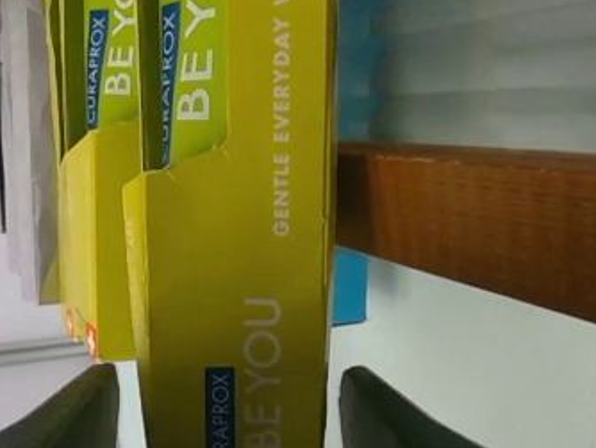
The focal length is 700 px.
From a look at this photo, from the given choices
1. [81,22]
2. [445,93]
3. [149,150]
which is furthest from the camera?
[445,93]

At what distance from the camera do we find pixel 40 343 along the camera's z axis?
42.45 inches

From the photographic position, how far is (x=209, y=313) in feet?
0.402

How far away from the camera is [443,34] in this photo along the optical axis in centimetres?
33.2

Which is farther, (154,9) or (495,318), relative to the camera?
(495,318)

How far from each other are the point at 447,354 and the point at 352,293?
0.185 feet

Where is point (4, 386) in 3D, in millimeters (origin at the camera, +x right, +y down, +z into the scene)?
(-464, 255, 1047)

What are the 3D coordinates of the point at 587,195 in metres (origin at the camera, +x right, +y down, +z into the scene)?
(0.034, -0.003, 0.087)

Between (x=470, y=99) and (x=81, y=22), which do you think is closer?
(x=81, y=22)

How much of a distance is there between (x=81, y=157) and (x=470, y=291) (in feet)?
0.686

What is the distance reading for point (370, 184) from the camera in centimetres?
12.8

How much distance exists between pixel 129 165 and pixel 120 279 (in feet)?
0.098

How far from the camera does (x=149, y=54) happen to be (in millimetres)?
136

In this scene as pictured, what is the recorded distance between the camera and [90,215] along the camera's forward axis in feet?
0.589

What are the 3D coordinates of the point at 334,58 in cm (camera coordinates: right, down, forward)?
(0.6, -2.8, 12.5)

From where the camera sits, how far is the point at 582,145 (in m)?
0.268

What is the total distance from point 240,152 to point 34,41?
0.536 feet

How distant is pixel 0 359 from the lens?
1.048 m

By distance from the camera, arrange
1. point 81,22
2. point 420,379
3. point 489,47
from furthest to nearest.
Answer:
point 420,379 > point 489,47 > point 81,22

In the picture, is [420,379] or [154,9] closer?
[154,9]

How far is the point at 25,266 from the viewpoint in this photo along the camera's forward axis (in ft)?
0.886

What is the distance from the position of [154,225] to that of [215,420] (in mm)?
37
